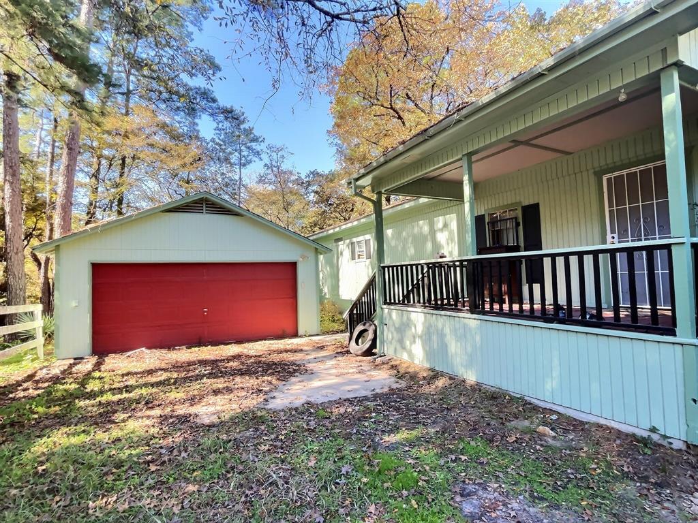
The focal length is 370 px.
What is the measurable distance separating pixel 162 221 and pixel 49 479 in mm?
7038

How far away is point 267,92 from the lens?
4008 mm

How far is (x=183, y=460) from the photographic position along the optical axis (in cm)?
316

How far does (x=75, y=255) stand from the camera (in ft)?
27.0

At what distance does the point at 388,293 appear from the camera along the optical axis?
6898 millimetres

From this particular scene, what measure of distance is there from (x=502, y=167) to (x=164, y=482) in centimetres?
652

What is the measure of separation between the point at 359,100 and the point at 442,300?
11.6 metres

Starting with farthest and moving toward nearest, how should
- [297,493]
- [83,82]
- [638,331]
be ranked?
[83,82] > [638,331] > [297,493]

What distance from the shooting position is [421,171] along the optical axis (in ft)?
19.2

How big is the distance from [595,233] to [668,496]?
4.01m

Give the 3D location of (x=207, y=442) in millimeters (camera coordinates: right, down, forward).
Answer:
(-1325, 1702, 3453)

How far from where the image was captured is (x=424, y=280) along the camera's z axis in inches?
239

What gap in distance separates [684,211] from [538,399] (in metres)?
2.24

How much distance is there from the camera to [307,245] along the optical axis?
34.3 ft

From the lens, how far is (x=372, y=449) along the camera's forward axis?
3.25 m

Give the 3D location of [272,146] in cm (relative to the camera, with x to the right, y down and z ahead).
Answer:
(-491, -736, 2361)

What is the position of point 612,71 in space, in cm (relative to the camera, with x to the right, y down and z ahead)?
(232, -167, 325)

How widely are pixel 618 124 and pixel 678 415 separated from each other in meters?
3.51

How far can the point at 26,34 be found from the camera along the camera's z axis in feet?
14.7

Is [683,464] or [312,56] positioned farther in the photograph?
[312,56]

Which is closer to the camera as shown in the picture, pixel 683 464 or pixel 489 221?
pixel 683 464

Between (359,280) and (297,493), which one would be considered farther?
(359,280)

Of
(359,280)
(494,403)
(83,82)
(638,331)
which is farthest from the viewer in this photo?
(359,280)
